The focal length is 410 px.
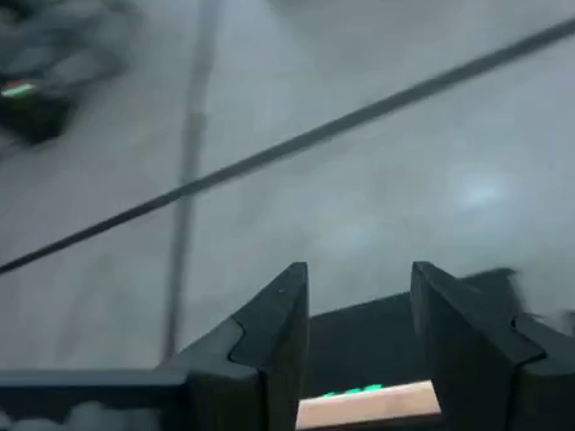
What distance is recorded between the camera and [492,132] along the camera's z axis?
40.11 inches

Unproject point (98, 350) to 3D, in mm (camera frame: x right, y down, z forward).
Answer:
(-654, 471, 1509)

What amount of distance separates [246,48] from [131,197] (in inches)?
32.89

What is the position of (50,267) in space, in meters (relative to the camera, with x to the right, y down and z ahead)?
(-1.051, 0.233, 1.950)

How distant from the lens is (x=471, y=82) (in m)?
1.136

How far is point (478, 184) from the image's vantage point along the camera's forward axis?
961mm

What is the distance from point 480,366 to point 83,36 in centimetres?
280.3

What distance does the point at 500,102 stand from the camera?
41.45 inches

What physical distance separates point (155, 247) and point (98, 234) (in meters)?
0.402

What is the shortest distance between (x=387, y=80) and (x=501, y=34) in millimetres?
370

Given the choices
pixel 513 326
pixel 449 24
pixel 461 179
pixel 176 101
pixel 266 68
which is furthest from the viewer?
pixel 176 101

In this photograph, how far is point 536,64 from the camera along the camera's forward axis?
1047 millimetres

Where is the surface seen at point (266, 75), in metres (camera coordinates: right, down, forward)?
(-0.082, -0.579, 1.732)

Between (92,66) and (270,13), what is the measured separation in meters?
1.194

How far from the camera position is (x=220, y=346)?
65mm

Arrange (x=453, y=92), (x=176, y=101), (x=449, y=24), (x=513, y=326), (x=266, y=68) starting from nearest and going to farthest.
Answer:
(x=513, y=326) → (x=453, y=92) → (x=449, y=24) → (x=266, y=68) → (x=176, y=101)

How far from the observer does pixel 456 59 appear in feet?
4.105

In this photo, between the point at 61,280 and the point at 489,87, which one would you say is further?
the point at 61,280

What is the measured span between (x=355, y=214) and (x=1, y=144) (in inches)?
102.45

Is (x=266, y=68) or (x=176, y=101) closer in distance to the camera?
(x=266, y=68)

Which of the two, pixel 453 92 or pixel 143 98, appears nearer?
pixel 453 92

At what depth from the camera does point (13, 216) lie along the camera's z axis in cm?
244.3

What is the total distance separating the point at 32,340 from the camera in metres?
1.776
